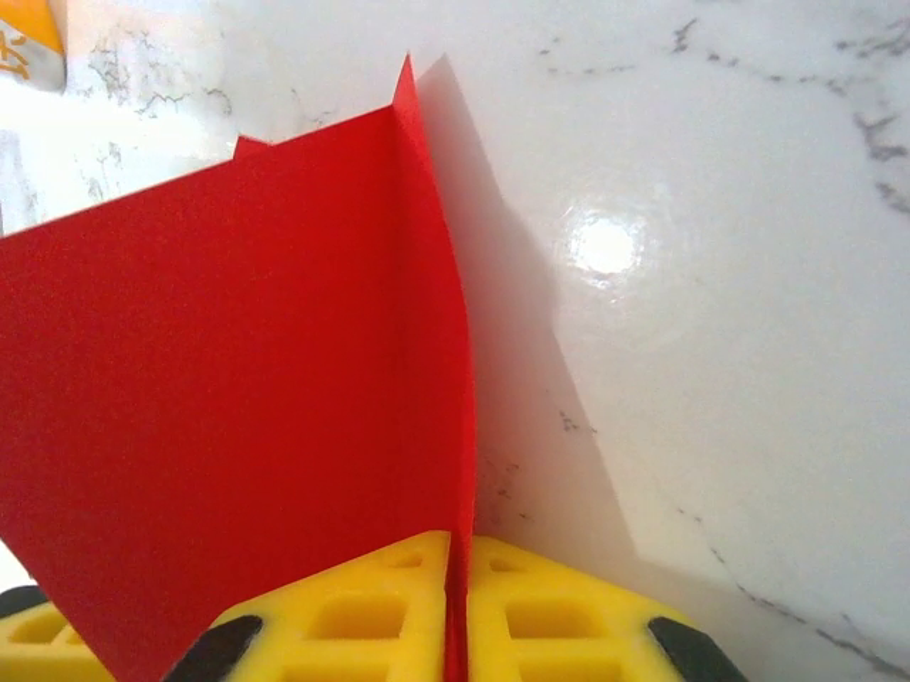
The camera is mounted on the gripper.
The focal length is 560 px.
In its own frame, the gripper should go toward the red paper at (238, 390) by 38 mm left and 25 mm up.
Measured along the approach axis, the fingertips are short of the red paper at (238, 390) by 14 mm.
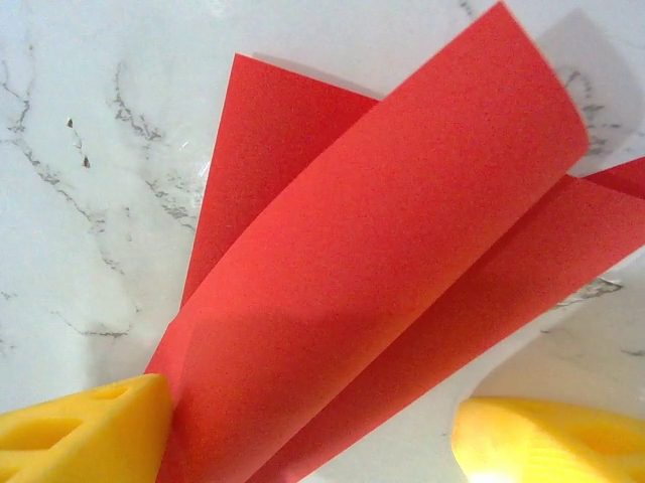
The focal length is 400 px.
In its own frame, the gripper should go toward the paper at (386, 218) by 9 mm right and 50 mm up.
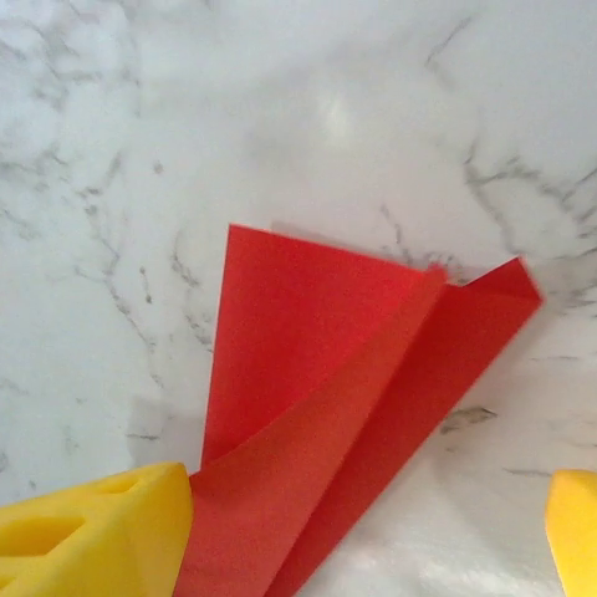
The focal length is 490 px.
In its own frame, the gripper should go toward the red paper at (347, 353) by 6 mm left and 5 mm up.
